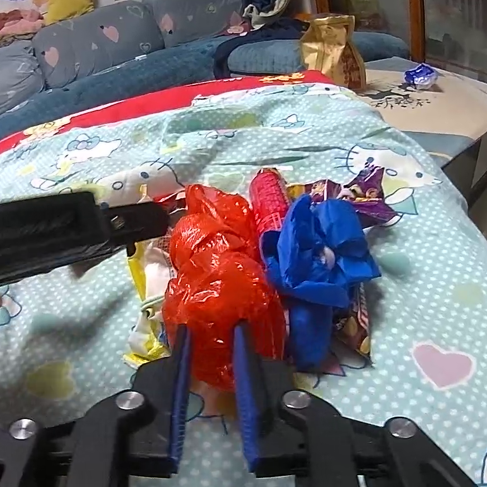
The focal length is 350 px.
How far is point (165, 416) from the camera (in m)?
0.08
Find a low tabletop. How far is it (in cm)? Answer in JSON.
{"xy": [458, 106], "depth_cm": 76.3}
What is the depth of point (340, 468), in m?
0.06
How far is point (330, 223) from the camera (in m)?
0.16
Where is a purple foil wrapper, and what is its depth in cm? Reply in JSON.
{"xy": [363, 195], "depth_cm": 19.8}
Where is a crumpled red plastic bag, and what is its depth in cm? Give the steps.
Location: (218, 279)
Opposite edges: (162, 312), (266, 279)
Apparent size = √((266 - 162)² + (312 - 279)²) = 109 px
True size ≈ 4.5 cm
Depth = focal length × true size / apparent size = 350 × 4.5 / 109 = 14.4 cm
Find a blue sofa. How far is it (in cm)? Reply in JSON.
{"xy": [96, 56], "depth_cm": 210.7}
